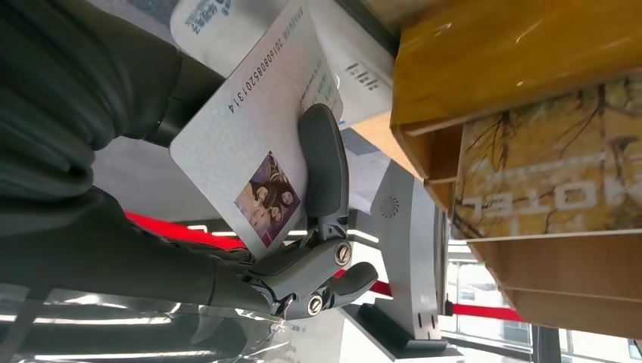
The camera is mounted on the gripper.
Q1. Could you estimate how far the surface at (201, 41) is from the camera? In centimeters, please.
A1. 17.8 cm

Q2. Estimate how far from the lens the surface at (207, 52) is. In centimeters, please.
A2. 18.2 cm

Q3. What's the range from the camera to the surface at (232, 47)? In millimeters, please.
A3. 178 mm

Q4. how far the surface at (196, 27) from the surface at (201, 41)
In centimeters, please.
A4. 0.7 cm

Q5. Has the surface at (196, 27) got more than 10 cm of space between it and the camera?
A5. yes

